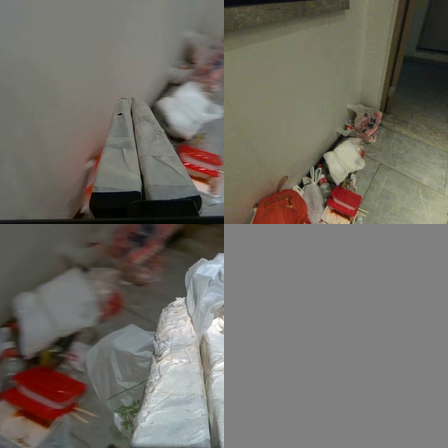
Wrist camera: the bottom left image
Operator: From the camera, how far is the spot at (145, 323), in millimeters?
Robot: 1024 millimeters.
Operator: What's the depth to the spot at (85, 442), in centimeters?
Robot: 79.1 centimeters.
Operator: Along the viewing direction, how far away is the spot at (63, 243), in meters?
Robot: 1.064 meters.
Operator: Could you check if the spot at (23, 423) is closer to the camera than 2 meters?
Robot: Yes.
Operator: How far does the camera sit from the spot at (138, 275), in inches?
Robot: 41.8 inches.
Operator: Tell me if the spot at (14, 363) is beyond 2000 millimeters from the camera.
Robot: No.
